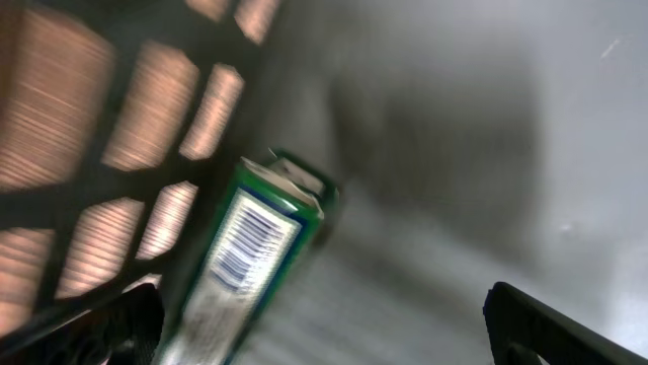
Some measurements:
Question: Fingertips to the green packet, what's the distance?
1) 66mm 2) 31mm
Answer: 2

